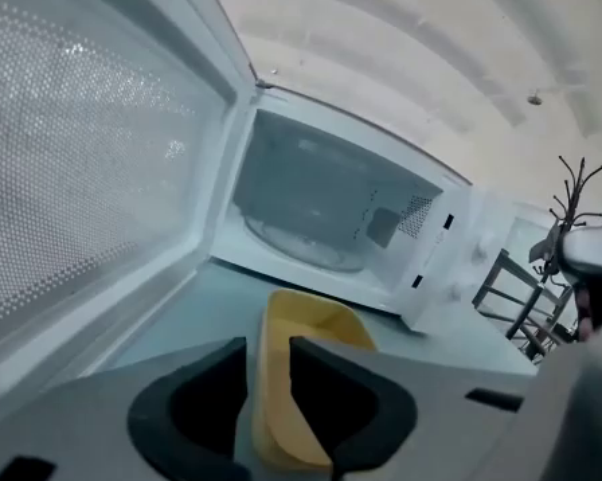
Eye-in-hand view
The estimated depth of point (261, 249) from the camera is 29.1 centimeters.
The 3D distance between point (378, 273) and point (449, 155) comes to 594.8 centimeters.
distance from point (405, 132) to point (243, 255) is roughly 610.3 centimeters
